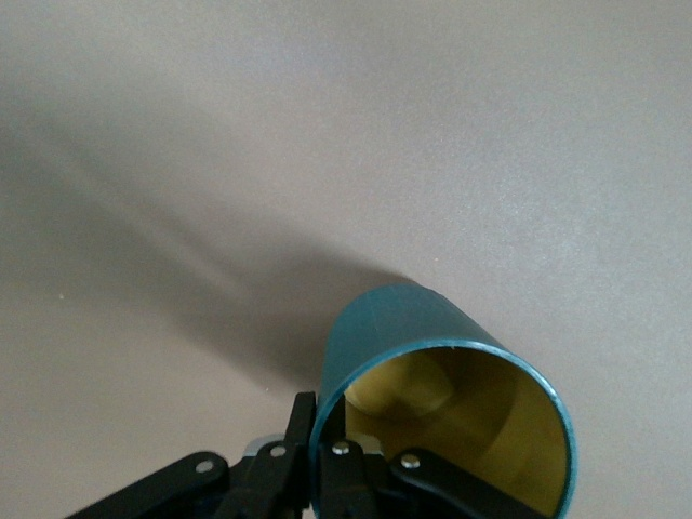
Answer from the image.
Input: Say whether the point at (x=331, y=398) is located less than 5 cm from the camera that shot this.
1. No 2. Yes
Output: 1.
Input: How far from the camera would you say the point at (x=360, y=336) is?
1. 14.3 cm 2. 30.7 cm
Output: 1.
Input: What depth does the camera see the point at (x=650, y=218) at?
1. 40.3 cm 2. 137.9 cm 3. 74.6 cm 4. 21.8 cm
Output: 4.
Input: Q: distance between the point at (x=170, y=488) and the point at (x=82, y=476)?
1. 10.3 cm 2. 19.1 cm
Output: 2.
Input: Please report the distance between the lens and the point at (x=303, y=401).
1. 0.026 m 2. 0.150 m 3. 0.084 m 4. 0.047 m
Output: 2.
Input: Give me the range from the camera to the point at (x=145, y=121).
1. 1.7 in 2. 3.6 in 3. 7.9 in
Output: 3.
